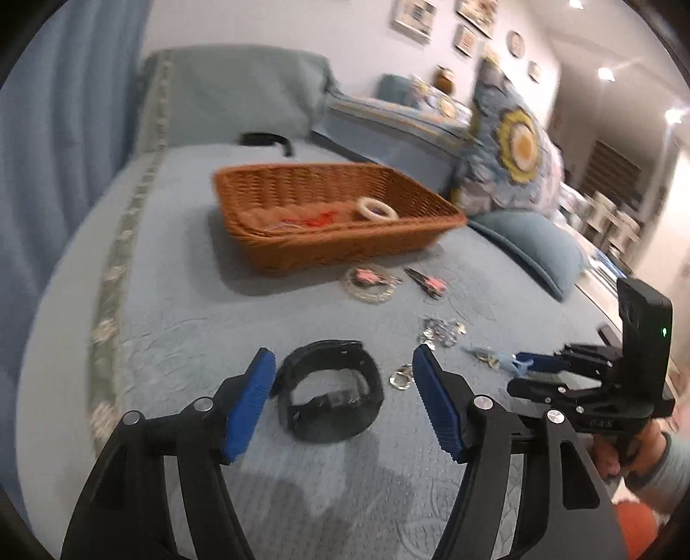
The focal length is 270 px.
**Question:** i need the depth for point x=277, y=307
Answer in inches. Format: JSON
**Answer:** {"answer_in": 8.7}

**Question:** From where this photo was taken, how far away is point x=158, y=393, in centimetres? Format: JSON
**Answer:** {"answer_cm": 13.7}

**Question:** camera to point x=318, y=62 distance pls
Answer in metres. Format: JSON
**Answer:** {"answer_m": 0.871}

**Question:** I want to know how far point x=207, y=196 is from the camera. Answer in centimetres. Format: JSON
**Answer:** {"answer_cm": 37.2}

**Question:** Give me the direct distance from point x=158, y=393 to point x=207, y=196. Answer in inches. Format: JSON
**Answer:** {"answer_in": 13.1}

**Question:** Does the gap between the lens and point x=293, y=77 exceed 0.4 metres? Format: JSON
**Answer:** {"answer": true}

